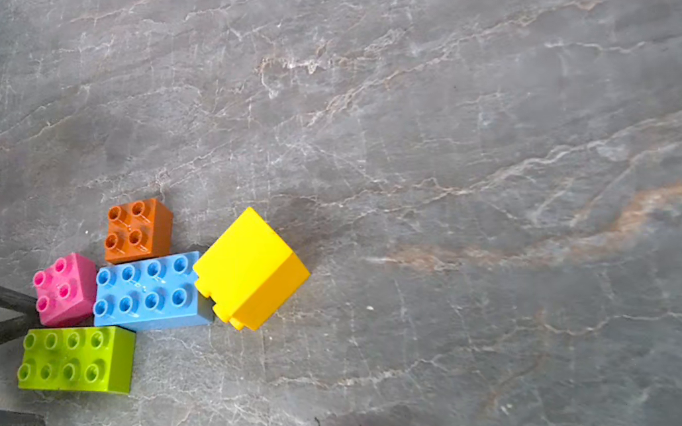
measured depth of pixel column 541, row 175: 22.0 centimeters
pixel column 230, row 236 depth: 20.0 centimeters
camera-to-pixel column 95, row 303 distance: 22.2 centimeters
